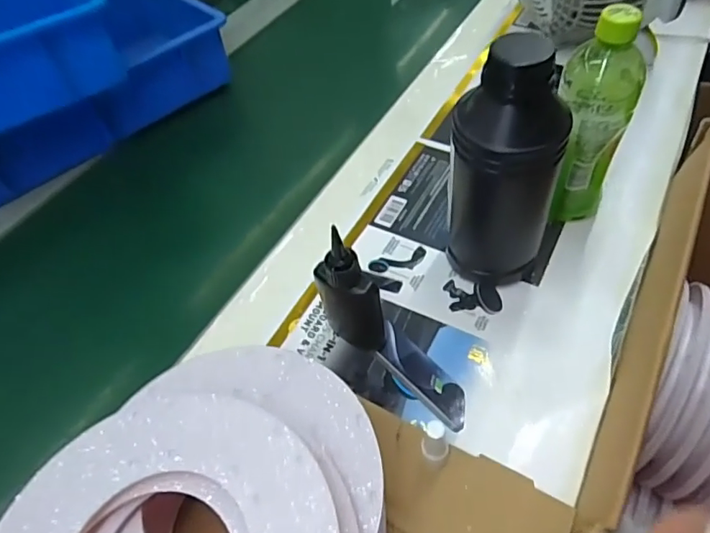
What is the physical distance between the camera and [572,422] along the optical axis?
401 mm

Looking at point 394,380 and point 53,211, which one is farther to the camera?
point 53,211

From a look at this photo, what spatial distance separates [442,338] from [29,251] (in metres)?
0.512

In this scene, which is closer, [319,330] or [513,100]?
[513,100]

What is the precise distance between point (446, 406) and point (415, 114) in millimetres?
383

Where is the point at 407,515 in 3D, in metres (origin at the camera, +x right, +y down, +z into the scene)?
(0.038, 0.177, 0.373)

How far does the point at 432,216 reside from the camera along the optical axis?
544mm

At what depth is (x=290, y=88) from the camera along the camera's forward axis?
2.616 ft

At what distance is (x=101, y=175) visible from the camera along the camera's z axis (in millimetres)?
664

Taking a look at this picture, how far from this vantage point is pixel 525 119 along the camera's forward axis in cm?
35.3

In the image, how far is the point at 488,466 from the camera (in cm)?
38.7

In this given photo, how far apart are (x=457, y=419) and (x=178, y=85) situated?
1.778 ft

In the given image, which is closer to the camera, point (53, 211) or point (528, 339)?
point (528, 339)

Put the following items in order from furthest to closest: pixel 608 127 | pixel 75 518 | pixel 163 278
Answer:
pixel 163 278 → pixel 608 127 → pixel 75 518

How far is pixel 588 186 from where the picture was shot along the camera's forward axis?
1.593ft

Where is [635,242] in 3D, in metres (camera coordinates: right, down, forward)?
(0.277, -0.023, 0.497)

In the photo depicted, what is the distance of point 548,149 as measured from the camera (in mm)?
367

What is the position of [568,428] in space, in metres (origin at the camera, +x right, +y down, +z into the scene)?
(0.166, 0.125, 0.398)

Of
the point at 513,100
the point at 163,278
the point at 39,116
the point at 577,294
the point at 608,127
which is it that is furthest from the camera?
the point at 163,278

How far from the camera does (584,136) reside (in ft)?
1.429

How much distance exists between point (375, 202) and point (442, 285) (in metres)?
0.133

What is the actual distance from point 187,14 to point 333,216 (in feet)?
1.465

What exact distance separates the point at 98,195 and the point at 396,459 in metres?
0.509
